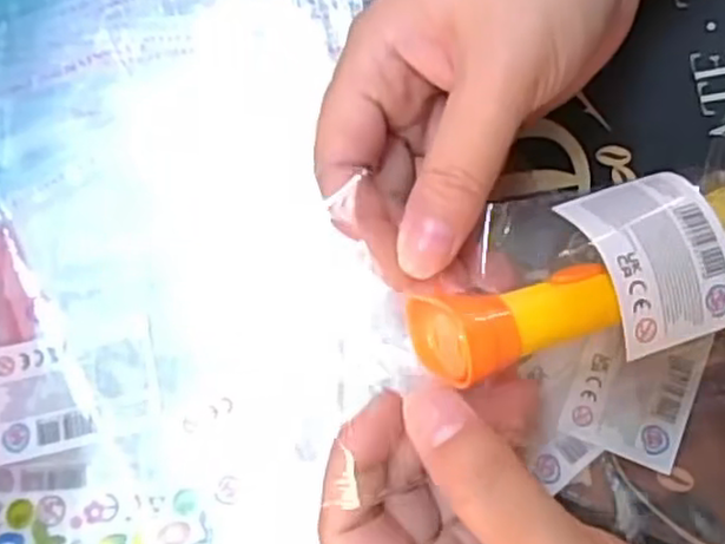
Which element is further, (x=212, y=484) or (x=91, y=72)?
(x=91, y=72)

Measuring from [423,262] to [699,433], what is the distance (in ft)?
0.387

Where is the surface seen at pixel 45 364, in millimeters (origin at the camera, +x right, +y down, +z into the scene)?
(-108, 32, 292)

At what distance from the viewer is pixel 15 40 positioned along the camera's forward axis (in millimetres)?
316

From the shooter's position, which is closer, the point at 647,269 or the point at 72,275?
the point at 647,269

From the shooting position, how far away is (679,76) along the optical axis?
284mm

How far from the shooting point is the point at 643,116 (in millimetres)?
284

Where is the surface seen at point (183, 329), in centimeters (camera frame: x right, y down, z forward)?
(-6.0, 2.0, 28.4)

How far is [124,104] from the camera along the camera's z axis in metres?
0.304

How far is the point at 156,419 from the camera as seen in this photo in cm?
27.9

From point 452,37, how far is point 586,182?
8.6cm

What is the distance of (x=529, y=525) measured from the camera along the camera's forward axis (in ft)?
0.613

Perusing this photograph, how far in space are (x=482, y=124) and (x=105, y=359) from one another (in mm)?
157

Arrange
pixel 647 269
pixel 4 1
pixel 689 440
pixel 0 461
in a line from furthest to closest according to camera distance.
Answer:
pixel 4 1
pixel 0 461
pixel 689 440
pixel 647 269

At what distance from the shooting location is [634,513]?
0.843 feet

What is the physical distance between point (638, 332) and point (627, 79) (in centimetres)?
11.7

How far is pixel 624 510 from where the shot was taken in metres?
0.257

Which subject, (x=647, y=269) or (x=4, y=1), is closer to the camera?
(x=647, y=269)

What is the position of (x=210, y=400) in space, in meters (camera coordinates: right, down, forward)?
(-0.050, 0.043, 0.276)

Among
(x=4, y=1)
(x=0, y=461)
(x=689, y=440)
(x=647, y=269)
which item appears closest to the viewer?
(x=647, y=269)

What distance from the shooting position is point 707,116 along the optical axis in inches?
11.02

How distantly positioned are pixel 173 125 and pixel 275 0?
0.060m
